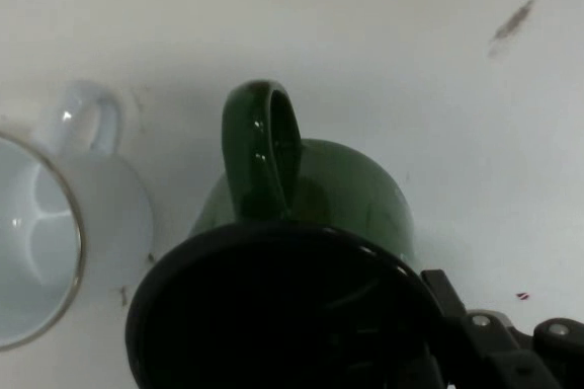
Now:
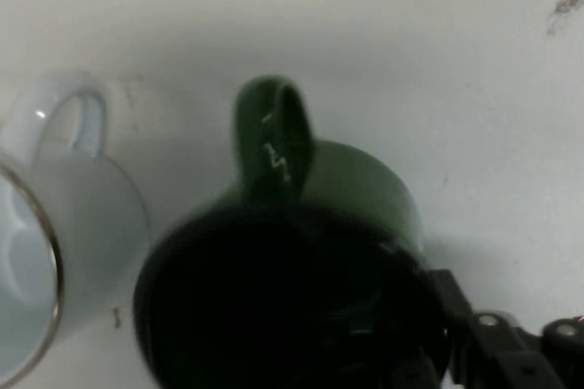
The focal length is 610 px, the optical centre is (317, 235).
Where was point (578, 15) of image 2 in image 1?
[515, 40]
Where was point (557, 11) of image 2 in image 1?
[497, 37]
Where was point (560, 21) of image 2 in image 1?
[500, 45]
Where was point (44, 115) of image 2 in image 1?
[70, 116]
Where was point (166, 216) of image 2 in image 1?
[168, 207]
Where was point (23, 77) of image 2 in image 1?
[49, 87]
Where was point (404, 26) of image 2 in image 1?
[372, 48]
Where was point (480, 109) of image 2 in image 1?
[435, 118]
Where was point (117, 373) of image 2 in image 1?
[122, 345]
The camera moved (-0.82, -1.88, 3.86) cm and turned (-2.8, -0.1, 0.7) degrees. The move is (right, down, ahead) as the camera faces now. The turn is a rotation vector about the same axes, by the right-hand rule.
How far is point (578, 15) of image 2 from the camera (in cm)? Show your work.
Same point in image 1: (515, 40)
Lens distortion: small
With the camera's turn undone = (515, 40) rotated by (2.8, 0.1, -0.7) degrees = (517, 4)
Disparity in x = 517 - 578 = -61 px
Pixels from centre = 517 - 317 = 200 px
Depth = (focal length × move right - pixels from centre × move ahead) / disparity = (610 × (-0.82) - 200 × 3.86) / (-61) = (-500.2 - 772) / (-61) = -1272.2 / (-61) = 20.9 cm
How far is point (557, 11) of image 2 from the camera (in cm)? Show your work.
Same point in image 1: (497, 37)
Lens distortion: small
With the camera's turn undone = (497, 37) rotated by (2.8, 0.1, -0.7) degrees = (499, 1)
Disparity in x = 499 - 557 = -58 px
Pixels from centre = 499 - 317 = 182 px
Depth = (focal length × move right - pixels from centre × move ahead) / disparity = (610 × (-0.82) - 182 × 3.86) / (-58) = (-500.2 - 702.52) / (-58) = -1202.72 / (-58) = 20.7 cm
